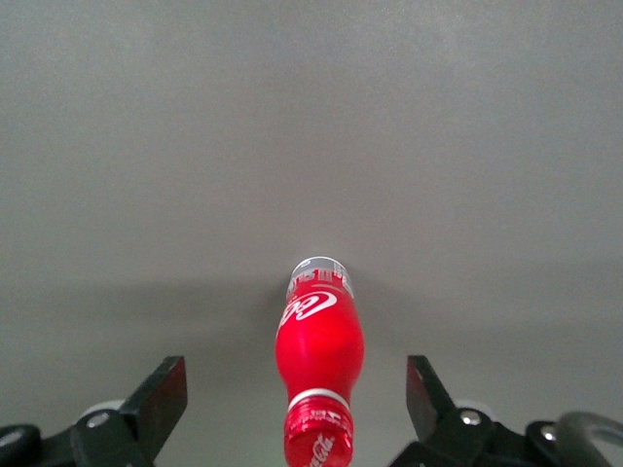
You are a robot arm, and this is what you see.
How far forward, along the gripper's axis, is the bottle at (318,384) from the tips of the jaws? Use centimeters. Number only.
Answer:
0.9
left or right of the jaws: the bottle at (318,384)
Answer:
right
